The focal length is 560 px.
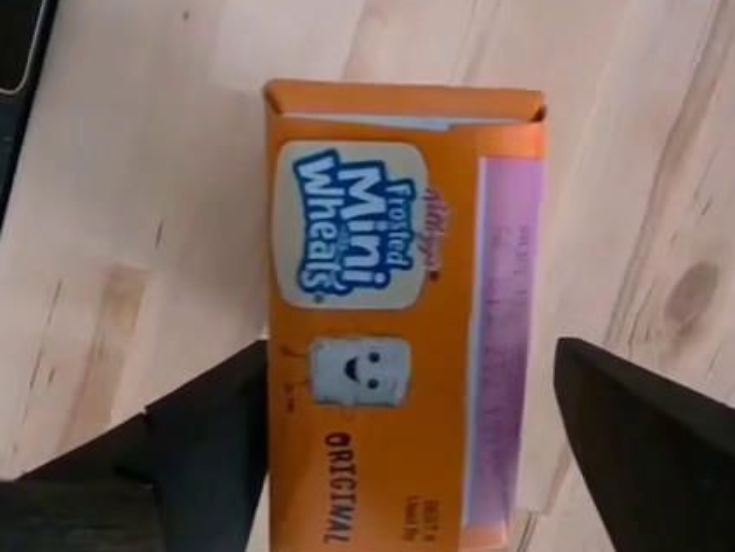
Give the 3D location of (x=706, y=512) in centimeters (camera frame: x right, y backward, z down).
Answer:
(4.0, -6.5, 2.8)

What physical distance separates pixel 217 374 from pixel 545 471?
177 mm

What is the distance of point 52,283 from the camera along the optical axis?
0.19 meters

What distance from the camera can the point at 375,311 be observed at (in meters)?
0.07

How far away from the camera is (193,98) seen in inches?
7.39

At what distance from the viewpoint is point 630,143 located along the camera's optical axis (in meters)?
0.20

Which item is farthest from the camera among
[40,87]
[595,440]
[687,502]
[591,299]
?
[591,299]

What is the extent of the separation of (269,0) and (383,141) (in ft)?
0.46

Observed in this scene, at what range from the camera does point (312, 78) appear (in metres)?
0.19

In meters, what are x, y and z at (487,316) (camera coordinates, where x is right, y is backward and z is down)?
(0.017, -0.077, 0.006)

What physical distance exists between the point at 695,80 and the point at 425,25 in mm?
103

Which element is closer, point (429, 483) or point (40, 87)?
point (429, 483)

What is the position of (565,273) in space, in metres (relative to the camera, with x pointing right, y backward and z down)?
(0.075, -0.211, -0.001)

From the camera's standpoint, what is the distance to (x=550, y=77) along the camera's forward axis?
0.20 m

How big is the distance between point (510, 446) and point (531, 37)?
161mm

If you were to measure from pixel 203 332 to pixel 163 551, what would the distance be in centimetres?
14.4

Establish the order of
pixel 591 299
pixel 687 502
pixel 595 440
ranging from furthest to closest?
pixel 591 299, pixel 595 440, pixel 687 502

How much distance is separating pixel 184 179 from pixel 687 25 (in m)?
0.19

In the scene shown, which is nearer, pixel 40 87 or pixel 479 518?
pixel 479 518

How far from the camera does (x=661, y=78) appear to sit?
0.20 m

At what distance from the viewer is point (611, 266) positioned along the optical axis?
213 millimetres

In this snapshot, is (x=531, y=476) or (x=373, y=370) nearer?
(x=373, y=370)

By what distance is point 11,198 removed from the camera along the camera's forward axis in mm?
187
